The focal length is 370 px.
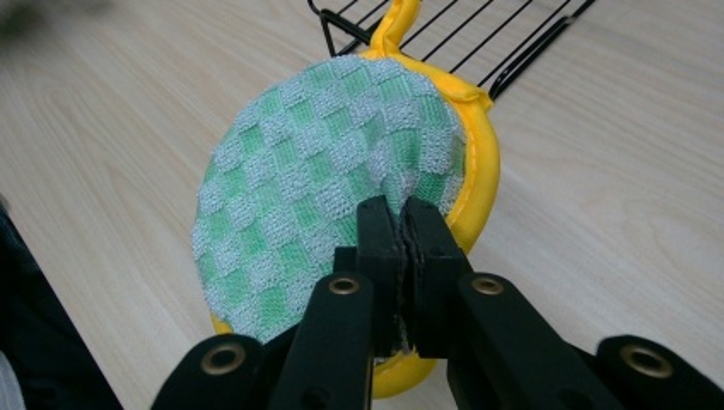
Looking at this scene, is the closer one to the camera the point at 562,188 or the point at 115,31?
the point at 562,188

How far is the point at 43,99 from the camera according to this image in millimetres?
297

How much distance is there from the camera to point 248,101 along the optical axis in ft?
0.873

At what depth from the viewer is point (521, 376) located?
1.98 inches

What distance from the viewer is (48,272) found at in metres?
0.228

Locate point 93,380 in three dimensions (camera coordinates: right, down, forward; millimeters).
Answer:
(-145, 95, 199)

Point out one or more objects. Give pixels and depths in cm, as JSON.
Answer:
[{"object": "rack", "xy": [477, 33], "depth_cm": 26.6}, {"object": "round pot holder", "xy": [333, 161], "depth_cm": 11.4}]

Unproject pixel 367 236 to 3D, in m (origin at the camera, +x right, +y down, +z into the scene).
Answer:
(0.001, 0.007, 0.083)

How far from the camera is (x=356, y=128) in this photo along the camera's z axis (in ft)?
0.380

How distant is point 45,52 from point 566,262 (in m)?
0.436

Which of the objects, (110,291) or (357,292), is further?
(110,291)

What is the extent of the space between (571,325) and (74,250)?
0.289 metres

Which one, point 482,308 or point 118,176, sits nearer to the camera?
point 482,308

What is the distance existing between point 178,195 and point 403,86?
0.605 feet

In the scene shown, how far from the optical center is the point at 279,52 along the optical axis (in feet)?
0.931

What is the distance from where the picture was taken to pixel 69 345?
210 mm

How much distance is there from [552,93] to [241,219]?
0.212 meters

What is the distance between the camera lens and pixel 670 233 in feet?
0.621
